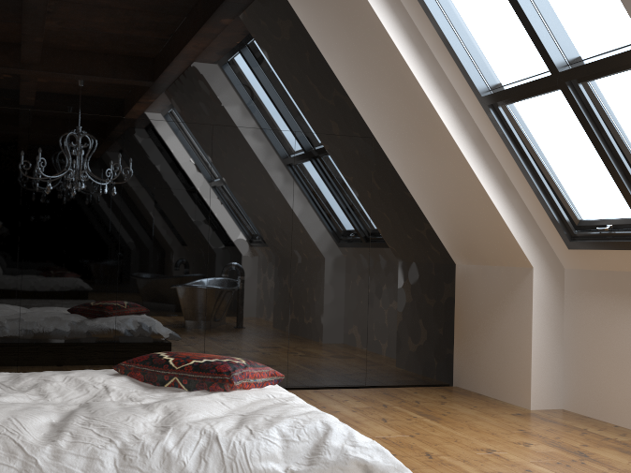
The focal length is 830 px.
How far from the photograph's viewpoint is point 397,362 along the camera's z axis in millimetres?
6768

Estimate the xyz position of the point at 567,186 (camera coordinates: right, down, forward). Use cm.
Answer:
(167, -33, 552)

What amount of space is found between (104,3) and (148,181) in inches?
52.6

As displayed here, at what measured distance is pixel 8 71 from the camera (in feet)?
18.9

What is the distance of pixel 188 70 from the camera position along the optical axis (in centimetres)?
620

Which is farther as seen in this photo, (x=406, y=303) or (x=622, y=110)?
(x=406, y=303)

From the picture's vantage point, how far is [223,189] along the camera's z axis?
6283mm

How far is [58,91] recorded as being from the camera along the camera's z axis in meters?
5.87

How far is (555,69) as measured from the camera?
4732 millimetres

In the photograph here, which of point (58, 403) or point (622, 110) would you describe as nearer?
point (58, 403)

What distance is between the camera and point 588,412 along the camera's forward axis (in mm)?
5736

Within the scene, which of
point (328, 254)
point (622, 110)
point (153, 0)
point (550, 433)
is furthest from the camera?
point (328, 254)

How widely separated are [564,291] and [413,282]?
1280 millimetres

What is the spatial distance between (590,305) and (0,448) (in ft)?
13.7

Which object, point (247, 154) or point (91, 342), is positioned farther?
point (247, 154)

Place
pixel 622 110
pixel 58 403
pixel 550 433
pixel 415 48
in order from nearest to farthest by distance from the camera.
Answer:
pixel 58 403 → pixel 622 110 → pixel 550 433 → pixel 415 48

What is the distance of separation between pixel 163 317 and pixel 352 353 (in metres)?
1.54

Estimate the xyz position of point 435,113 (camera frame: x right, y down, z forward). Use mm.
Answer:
(827, -845, 5711)

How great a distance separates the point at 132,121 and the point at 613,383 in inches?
150

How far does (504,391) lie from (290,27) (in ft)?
10.6

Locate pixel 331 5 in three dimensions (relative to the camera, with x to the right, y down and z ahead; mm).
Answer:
(118, -1669, 5949)

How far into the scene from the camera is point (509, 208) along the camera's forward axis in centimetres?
587

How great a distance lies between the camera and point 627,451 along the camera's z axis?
471cm
